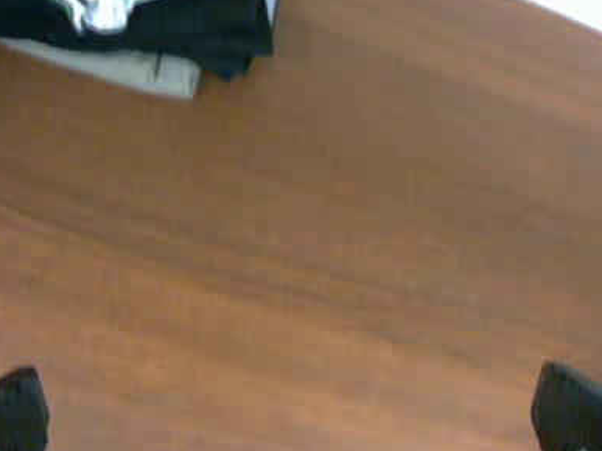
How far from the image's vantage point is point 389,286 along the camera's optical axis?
0.417 metres

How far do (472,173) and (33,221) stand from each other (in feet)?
1.227

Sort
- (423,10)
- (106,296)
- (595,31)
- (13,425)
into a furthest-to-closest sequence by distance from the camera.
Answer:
(595,31), (423,10), (106,296), (13,425)

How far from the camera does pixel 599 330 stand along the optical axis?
0.455 m

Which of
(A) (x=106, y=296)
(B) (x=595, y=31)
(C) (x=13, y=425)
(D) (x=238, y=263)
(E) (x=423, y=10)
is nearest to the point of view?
(C) (x=13, y=425)

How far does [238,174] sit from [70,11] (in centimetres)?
17.1

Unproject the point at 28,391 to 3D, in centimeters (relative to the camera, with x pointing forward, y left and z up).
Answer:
(8.9, 4.9, -2.9)

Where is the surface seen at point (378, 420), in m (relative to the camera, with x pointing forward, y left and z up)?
(0.382, -0.058, -0.146)

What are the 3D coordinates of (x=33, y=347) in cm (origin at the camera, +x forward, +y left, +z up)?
(33.8, 18.1, -8.2)

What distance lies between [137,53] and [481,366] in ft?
1.232

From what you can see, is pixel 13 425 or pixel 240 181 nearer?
pixel 13 425

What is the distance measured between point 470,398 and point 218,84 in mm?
334

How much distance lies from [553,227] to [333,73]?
252 mm

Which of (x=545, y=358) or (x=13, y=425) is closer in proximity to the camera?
(x=13, y=425)

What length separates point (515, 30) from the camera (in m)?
0.549

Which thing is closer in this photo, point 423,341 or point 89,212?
point 89,212

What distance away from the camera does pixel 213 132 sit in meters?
0.420

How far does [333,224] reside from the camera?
0.422 m

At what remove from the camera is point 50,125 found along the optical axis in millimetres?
387

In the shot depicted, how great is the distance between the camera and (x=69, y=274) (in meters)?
0.358

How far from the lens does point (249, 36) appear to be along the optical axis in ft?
1.309

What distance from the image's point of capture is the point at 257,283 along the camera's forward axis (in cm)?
39.0

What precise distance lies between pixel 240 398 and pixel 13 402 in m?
0.293
